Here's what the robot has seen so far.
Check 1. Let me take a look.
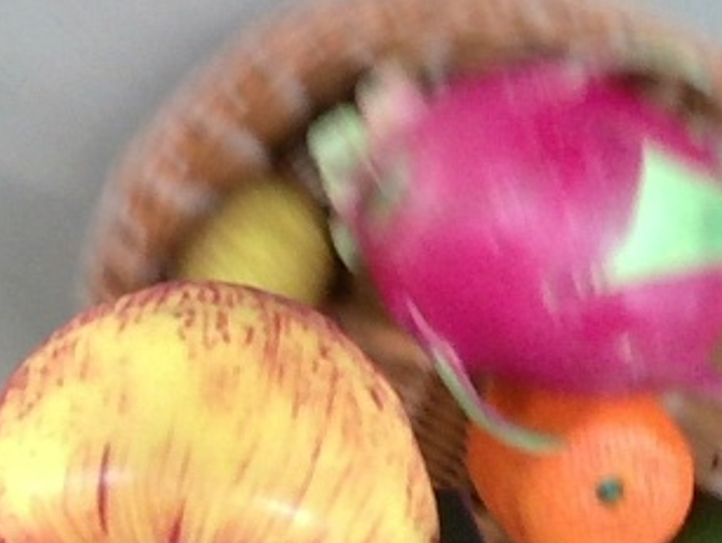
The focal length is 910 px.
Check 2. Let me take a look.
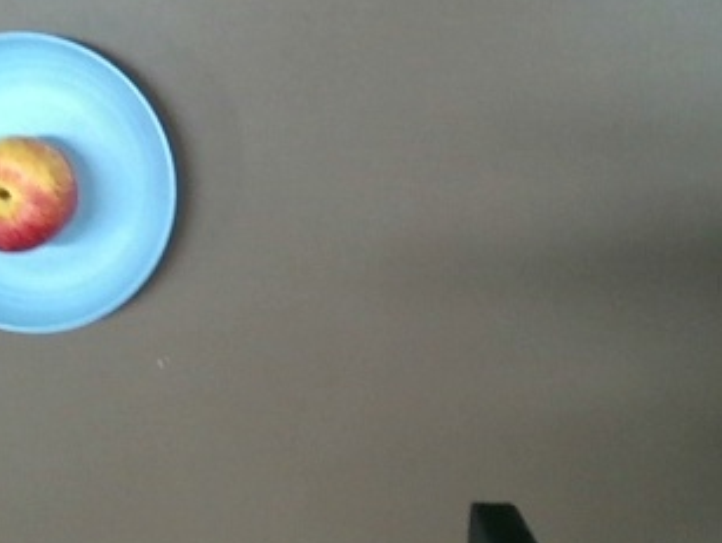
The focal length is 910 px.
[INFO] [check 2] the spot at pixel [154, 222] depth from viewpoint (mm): 590
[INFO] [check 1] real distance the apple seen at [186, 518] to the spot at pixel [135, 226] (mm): 187
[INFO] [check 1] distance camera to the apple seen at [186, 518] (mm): 110
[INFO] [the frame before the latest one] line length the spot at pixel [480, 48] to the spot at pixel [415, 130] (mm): 42
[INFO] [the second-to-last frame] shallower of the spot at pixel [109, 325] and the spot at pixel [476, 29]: spot at pixel [109, 325]
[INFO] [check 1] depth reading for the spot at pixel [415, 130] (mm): 268
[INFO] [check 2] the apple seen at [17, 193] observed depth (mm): 538
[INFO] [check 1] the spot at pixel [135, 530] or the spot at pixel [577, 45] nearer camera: spot at pixel [135, 530]
